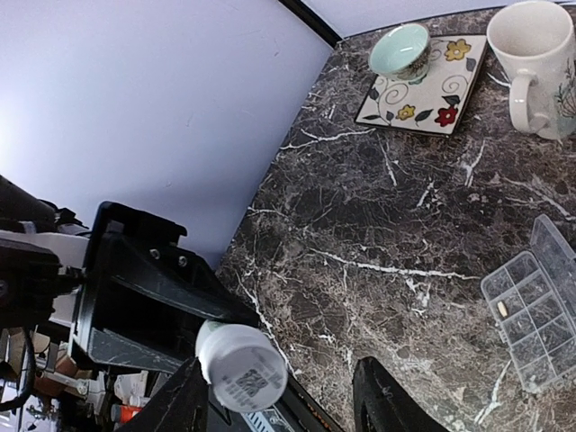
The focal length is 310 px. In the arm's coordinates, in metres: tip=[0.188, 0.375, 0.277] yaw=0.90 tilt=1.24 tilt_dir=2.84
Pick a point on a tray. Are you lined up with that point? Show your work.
Tray: at (530, 310)
Spot straight below the gripper: (280, 373)
Offset right in the image ≈ 0.074 m
Offset up in the image ≈ 0.046 m
Image right, in the arm's axes = (cos(yaw), sin(yaw)) = (cos(0.90), sin(0.90)) = (0.622, 0.783)
Image up, in the arm's axes = (-sin(yaw), cos(yaw)) = (-0.783, 0.622)
Move = offset right * image right + offset up * image up = 0.074 * (0.622, 0.783) + 0.046 * (-0.783, 0.622) = (0.010, 0.087) m
New position = tip + move = (0.188, 0.375) + (0.010, 0.087) = (0.198, 0.462) m
Length of the move = sqrt(0.010^2 + 0.087^2) = 0.088 m
Lined up (within 0.02 m)? 0.088 >= 0.02, so no
